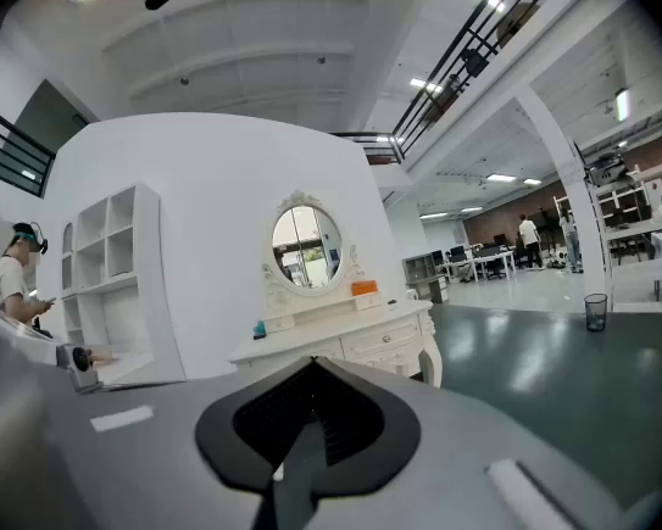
Q1. Does the spot at (427, 352) fall at a range of less than 1.2 ft from the camera?
A1. no

Q2. Tell me how far into the scene the spot at (361, 240) sits, measured from the camera.
A2. 4.2 ft

Q3. From the camera, how far is the spot at (268, 107)?
A3. 10.9 ft

Q4. Estimate the camera's range to the spot at (430, 279).
A4. 13.1 ft

Q5. Looking at this photo, what's the depth of the spot at (160, 274)?
A5. 3.2 ft

